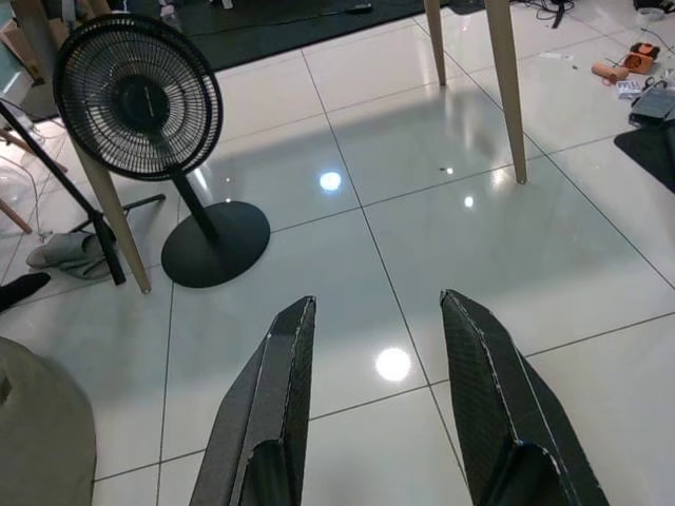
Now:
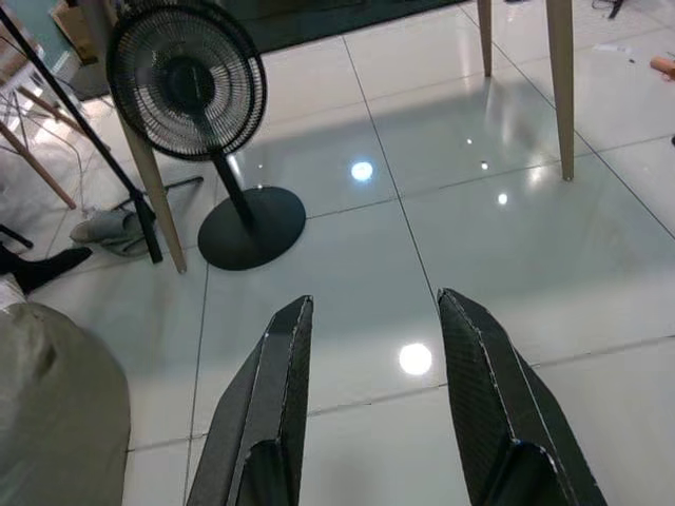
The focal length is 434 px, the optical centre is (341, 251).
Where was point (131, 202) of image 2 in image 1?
[90, 224]
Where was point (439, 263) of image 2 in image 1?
[403, 269]
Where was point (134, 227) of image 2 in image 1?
[94, 249]
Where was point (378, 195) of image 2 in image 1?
[340, 205]
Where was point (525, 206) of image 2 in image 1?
[483, 209]
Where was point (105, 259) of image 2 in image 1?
[65, 284]
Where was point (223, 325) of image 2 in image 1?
[190, 344]
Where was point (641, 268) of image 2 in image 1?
[594, 263]
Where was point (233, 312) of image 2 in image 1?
[200, 330]
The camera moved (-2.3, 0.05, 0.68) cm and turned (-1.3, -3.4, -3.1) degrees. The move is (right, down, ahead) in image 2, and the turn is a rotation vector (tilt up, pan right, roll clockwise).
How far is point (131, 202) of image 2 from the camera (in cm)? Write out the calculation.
Match in image 1: (90, 224)
Lens distortion: small
With the camera's turn undone = (90, 224) rotated by (1.3, 3.4, 3.1) degrees = (125, 203)
Disparity in x = 125 - 131 = -6 px, too small to triangulate
Estimated depth ~ 136.2 cm
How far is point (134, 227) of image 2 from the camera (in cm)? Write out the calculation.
Match in image 1: (94, 249)
Lens distortion: small
With the camera's turn undone = (94, 249) rotated by (1.3, 3.4, 3.1) degrees = (128, 227)
Disparity in x = 128 - 134 = -6 px, too small to triangulate
Estimated depth ~ 130.4 cm
